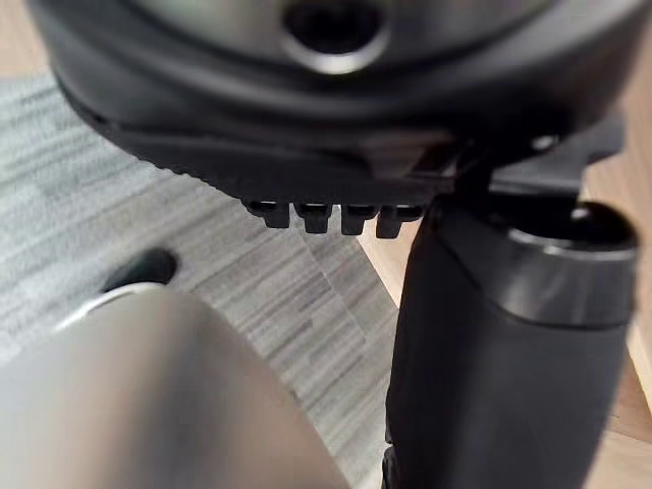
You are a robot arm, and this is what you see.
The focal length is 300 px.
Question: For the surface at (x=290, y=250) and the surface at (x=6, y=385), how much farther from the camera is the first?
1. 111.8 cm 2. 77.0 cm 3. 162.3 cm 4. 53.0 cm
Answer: 4.

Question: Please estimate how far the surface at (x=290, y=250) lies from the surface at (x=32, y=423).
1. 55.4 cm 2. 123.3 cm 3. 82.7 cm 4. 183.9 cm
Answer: 1.

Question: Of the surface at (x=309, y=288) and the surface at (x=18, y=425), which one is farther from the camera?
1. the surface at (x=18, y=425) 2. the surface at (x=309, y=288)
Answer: 2.

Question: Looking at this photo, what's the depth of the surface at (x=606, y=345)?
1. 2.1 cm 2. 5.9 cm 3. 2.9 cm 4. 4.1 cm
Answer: 4.

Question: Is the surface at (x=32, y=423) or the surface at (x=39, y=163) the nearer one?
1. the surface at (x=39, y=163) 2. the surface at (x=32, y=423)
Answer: 2.

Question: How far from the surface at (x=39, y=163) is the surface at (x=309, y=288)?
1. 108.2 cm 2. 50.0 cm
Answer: 2.

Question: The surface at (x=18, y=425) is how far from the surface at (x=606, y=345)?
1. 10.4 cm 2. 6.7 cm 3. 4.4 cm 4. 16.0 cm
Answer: 4.

